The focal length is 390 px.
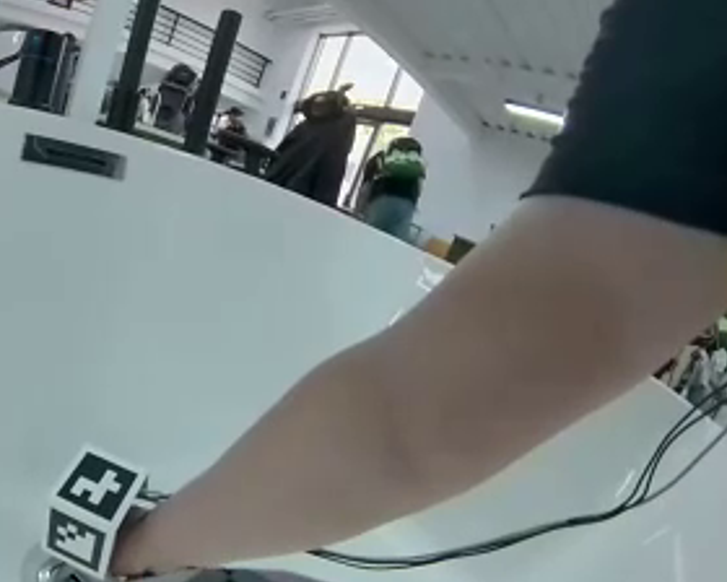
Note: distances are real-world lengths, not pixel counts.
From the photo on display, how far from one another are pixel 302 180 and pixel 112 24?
6.558 ft

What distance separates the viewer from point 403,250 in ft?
2.553

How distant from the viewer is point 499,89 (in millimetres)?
4132

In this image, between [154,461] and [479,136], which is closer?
[154,461]

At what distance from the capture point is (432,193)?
19.293ft

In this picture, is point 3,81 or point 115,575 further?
point 3,81

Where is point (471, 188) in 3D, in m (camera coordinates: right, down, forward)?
(1.480, -1.396, 5.664)

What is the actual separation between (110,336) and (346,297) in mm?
396

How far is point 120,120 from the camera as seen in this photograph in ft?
1.230

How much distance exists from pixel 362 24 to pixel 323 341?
3.976 m

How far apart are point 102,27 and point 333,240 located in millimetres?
2715

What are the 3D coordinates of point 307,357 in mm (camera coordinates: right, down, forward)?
(-90, 109, 651)

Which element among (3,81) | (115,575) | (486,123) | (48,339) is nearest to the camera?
(115,575)

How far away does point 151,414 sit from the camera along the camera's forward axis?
45.0 centimetres

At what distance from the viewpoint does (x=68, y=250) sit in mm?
330

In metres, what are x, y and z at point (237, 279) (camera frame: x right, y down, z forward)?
(-0.165, -0.019, 0.512)

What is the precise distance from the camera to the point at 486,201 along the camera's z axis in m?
5.565

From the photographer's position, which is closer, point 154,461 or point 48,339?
point 48,339

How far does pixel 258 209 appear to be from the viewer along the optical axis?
51.2cm

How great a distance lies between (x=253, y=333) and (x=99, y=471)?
307mm

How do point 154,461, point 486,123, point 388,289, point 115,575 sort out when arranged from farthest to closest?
point 486,123 → point 388,289 → point 154,461 → point 115,575

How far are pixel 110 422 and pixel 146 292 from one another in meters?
0.179

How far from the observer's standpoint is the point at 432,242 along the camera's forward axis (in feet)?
18.646
